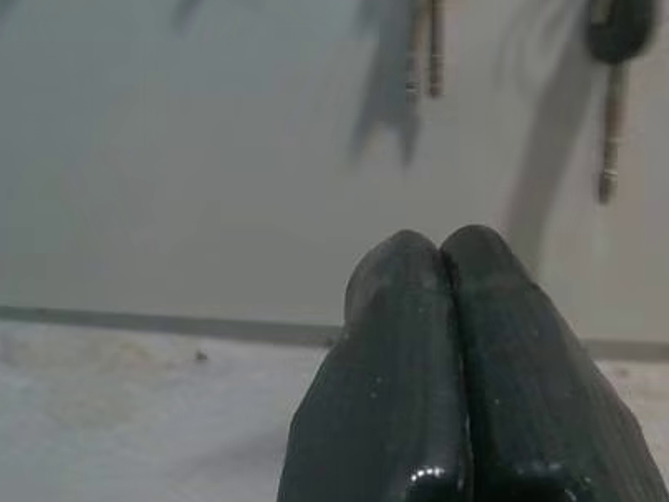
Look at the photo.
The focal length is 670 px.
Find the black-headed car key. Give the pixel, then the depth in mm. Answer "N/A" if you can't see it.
(620, 37), 196 mm
